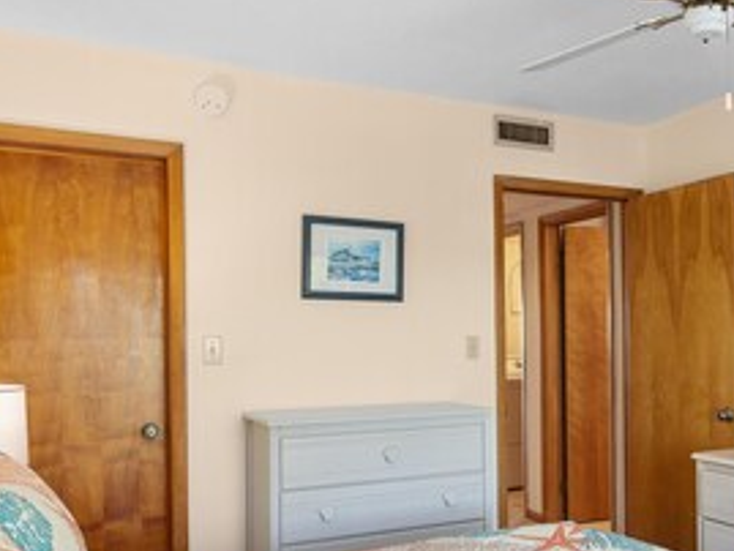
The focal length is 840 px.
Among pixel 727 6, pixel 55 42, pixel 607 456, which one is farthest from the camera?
pixel 607 456

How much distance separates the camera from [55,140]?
3381mm

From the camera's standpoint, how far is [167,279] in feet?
11.5

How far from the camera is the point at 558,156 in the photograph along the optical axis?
4114mm

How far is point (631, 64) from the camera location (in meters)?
3.36

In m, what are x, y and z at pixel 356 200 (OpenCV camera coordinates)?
(-0.02, -0.32, 3.76)

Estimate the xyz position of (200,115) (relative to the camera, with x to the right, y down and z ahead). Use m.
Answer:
(-0.62, -0.62, 3.57)

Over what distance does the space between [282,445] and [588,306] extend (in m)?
2.82

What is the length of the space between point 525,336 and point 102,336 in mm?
3102

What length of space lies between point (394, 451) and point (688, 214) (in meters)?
1.80

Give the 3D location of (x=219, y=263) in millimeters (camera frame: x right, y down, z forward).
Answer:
(-559, -37, 3533)

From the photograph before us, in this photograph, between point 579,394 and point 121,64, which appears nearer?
point 121,64

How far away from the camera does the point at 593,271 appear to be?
17.5 ft

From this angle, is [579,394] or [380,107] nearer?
[380,107]

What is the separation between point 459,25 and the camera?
3.06m

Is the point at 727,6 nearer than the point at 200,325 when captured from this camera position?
Yes

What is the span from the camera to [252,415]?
3443 millimetres

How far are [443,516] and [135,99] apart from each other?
1.99m

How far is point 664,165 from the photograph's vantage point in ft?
13.6

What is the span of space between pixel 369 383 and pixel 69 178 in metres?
1.41

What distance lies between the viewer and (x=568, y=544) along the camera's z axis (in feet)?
6.94

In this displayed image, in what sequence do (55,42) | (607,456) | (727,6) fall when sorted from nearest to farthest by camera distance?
(727,6)
(55,42)
(607,456)

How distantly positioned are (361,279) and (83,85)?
4.17 ft
